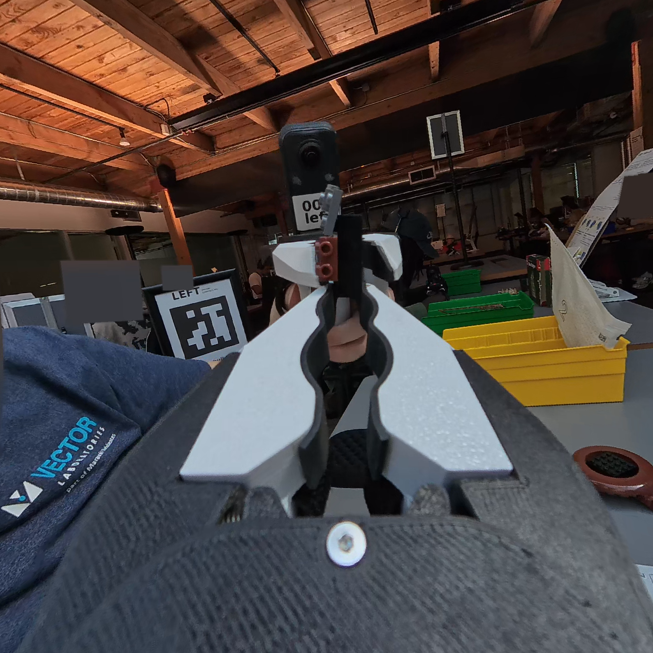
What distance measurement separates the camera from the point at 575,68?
3831 millimetres

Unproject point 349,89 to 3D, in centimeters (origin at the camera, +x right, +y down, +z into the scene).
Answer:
(36.6, -351.6, 472.3)

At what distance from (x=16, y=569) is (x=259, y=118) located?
5487mm

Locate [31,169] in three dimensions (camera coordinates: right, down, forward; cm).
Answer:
(-438.2, -239.3, 527.5)

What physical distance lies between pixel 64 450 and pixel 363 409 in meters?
0.48

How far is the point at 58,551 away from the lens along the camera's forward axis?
31.0 centimetres

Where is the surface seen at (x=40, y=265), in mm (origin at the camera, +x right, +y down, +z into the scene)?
(-4212, -945, 5281)

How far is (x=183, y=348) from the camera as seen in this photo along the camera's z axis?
0.97m

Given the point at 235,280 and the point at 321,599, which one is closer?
the point at 321,599

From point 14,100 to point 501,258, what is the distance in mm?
5316

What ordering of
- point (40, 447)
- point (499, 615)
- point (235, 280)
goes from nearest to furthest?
point (499, 615) < point (40, 447) < point (235, 280)

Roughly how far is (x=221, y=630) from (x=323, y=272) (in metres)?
0.10

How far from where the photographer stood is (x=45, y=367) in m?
0.39

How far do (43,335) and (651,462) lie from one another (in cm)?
74.0

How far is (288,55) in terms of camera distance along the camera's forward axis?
12.411ft

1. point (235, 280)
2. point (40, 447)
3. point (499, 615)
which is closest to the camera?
point (499, 615)

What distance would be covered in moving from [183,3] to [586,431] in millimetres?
4171

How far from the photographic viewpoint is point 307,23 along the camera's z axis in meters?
3.14

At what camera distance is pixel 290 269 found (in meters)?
0.16

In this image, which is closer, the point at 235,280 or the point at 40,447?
the point at 40,447

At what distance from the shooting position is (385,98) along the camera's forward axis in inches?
181.99

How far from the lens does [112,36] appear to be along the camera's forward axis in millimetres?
3138
